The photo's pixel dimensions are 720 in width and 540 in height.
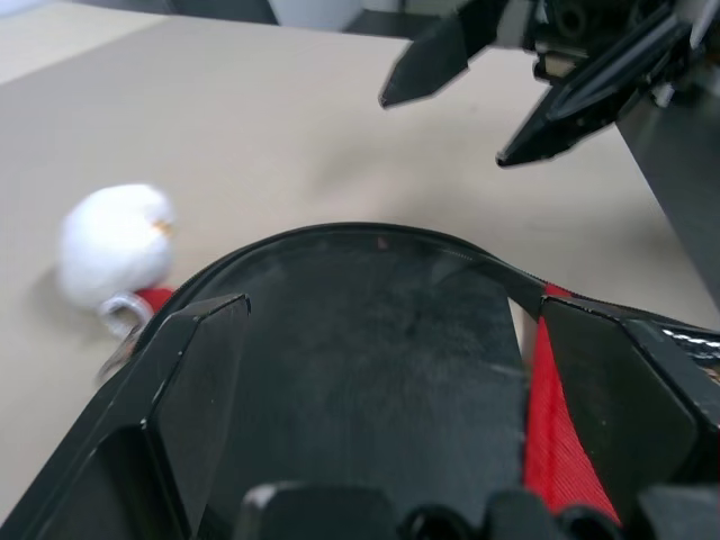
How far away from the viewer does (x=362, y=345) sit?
20.8 cm

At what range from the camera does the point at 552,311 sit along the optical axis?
0.101m

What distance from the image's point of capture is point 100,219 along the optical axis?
0.711 feet

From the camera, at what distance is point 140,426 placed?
57 millimetres

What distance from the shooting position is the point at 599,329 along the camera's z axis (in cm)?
8.0

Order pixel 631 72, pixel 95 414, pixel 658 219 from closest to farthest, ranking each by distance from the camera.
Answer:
pixel 95 414, pixel 631 72, pixel 658 219

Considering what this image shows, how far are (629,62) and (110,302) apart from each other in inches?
9.38

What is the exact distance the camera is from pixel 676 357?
0.223 ft

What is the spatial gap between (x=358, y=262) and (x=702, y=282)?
206 millimetres

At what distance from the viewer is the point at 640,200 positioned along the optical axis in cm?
32.5

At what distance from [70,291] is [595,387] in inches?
9.23

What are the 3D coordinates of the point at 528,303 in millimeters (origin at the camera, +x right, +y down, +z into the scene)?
(84, 14, 224)

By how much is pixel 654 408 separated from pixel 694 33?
5.50 inches

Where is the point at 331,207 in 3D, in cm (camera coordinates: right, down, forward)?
(-2.0, -4.7, 31.2)

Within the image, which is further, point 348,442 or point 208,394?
point 348,442

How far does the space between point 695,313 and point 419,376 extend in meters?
0.166

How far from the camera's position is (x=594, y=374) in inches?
3.21

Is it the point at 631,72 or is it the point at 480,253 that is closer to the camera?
the point at 631,72

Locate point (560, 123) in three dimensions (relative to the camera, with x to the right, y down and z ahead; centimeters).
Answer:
(6.2, -4.7, 13.7)

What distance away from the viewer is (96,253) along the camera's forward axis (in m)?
0.213

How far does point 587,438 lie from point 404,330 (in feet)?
0.438

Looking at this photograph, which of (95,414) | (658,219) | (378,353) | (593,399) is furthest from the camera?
(658,219)

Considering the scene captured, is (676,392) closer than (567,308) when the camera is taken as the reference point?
Yes
